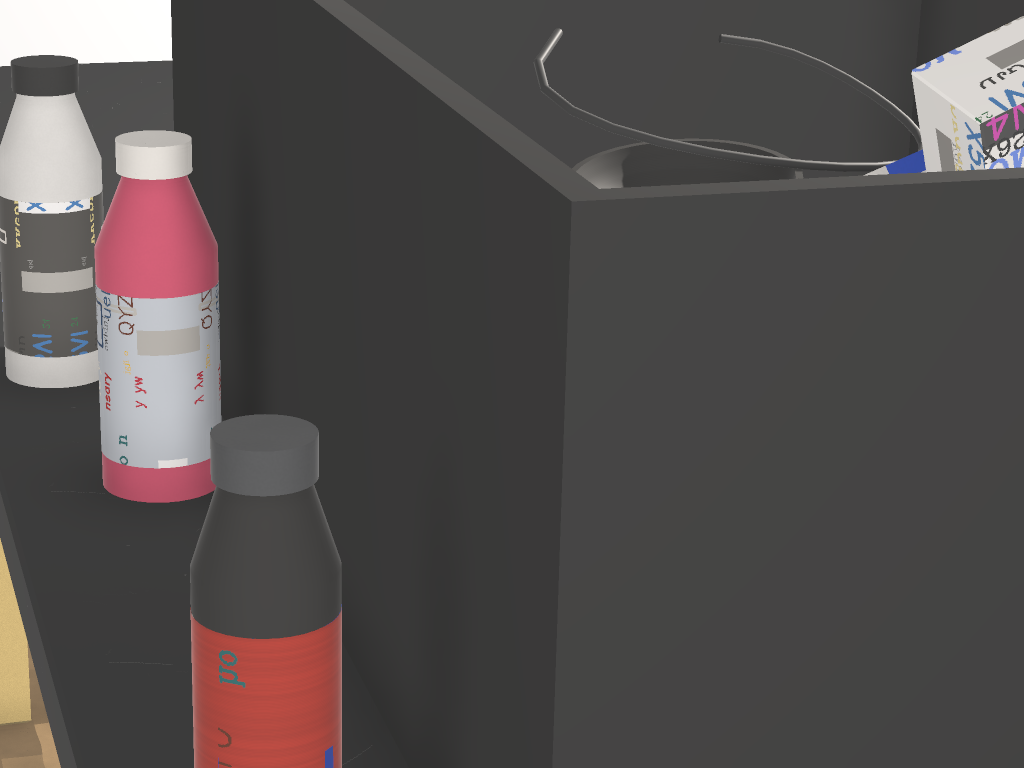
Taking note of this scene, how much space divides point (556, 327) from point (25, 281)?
1.809ft

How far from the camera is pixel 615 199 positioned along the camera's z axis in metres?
0.523

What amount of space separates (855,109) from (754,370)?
2.197ft

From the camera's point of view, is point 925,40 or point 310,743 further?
point 925,40

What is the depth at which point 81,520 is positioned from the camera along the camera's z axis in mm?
903

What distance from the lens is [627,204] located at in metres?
0.525

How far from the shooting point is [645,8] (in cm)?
113.9

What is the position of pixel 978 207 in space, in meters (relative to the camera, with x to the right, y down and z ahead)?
(0.113, -0.043, 0.552)

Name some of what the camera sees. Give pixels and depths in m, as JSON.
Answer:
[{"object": "bottle", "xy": [157, 325], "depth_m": 0.898}]

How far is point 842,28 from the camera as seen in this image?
1.175 metres

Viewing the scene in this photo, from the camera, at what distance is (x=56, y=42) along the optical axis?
3.240 metres

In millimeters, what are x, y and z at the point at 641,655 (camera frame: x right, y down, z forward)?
(32, 68, 565)

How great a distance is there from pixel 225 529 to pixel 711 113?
601 mm

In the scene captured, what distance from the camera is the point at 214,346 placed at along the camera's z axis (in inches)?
36.19

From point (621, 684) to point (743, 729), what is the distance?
0.038 meters

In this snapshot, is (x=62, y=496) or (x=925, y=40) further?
(x=925, y=40)

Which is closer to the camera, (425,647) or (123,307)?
(425,647)

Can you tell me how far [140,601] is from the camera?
832 millimetres
